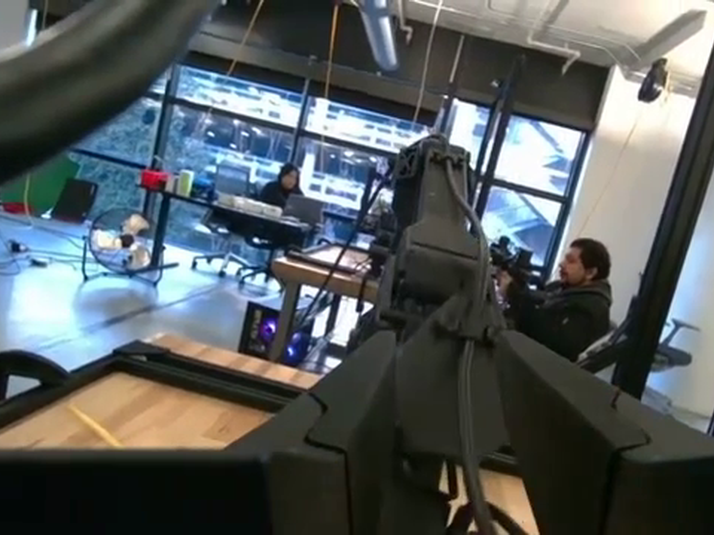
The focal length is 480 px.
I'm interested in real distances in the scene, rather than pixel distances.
What distance separates point x=563, y=454 from point x=693, y=34?

4.05 m

how far point x=710, y=320 from point x=155, y=277

4.60 m

As seen in the photo, which lies farther from the camera: point x=710, y=320 or point x=155, y=277?

point x=155, y=277

Quick one: depth of point x=693, y=34?

3.03 m

